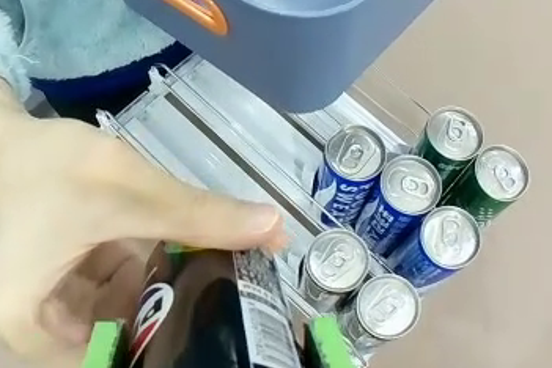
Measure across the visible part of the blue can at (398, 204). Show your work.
True size ~ 4.5 cm
Edges: (377, 183), (416, 222)
Size in pixels = sqrt((416 - 377)**2 + (222 - 183)**2) = 55 px
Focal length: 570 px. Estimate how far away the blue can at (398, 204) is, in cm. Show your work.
Distance = focal length * true size / size in pixels = 570 * 4.5 / 55 = 46.6 cm
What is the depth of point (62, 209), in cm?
18.9
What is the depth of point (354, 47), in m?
0.290
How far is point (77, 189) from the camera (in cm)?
19.1
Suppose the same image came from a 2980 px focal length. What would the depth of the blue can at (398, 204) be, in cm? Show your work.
Distance = focal length * true size / size in pixels = 2980 * 4.5 / 55 = 243.8 cm
